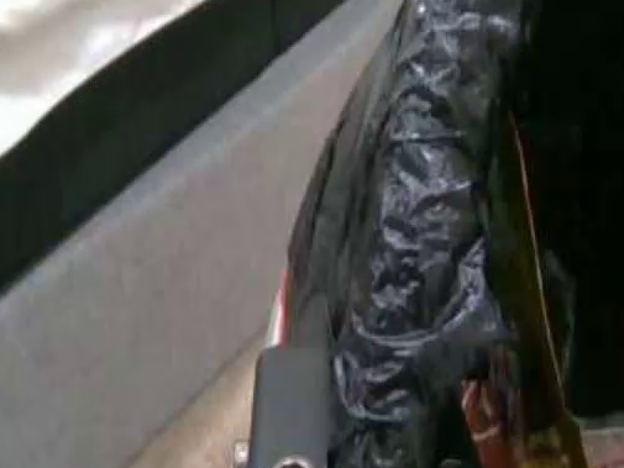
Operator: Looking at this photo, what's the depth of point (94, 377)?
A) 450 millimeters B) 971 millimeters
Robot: A
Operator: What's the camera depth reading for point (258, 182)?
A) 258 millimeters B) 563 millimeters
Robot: B
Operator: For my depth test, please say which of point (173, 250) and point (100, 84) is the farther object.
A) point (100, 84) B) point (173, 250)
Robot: B
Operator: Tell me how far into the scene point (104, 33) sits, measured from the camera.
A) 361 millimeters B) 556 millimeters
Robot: A
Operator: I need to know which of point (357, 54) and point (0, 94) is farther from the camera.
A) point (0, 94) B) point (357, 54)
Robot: B
